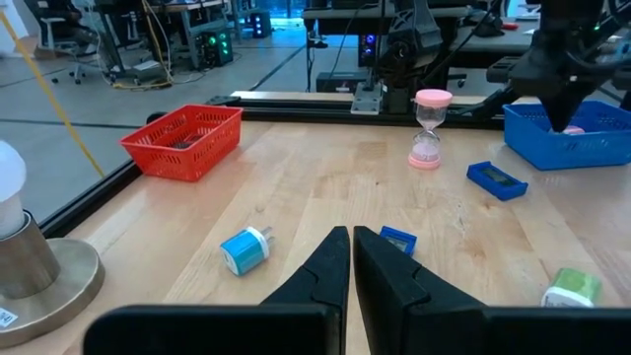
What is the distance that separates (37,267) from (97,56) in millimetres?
4925

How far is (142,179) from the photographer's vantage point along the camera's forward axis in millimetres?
442

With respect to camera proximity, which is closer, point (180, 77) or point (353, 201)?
point (353, 201)

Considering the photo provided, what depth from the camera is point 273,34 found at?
528.3cm

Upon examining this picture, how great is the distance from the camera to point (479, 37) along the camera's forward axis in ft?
2.779

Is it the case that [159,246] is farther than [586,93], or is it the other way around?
[586,93]

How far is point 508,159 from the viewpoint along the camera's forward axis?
44.6 cm

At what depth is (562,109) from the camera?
401 mm

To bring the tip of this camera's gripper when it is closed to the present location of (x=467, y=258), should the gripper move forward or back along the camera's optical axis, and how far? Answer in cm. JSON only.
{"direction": "forward", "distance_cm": 18.7}

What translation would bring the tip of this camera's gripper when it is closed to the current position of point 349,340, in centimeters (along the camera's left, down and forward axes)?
(-1.3, 9.9, 12.5)

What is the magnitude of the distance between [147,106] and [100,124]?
48.8cm

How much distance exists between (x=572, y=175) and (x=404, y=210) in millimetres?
238

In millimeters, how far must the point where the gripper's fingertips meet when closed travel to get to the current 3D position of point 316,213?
257

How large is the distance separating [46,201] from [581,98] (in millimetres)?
2457

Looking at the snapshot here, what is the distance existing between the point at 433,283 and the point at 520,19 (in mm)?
1274

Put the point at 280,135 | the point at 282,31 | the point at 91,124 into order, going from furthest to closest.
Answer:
the point at 282,31
the point at 91,124
the point at 280,135

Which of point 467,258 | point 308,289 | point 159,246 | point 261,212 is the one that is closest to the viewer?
point 308,289

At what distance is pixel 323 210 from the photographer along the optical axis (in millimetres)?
370

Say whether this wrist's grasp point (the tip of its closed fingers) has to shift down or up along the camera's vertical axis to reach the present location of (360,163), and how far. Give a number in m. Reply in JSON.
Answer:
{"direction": "up", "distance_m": 0.044}

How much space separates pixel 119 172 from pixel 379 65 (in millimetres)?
428

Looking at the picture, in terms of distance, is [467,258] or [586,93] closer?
[467,258]

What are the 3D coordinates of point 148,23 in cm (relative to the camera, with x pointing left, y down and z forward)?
(191.5, -177.8, 356.4)

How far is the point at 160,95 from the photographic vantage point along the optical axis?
11.546 feet

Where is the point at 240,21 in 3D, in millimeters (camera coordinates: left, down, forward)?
(1203, -2458, 4886)

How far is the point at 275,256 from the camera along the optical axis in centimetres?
31.1

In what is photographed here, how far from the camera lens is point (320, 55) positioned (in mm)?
3439

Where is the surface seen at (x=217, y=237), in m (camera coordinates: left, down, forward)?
(0.107, 0.060, 0.338)
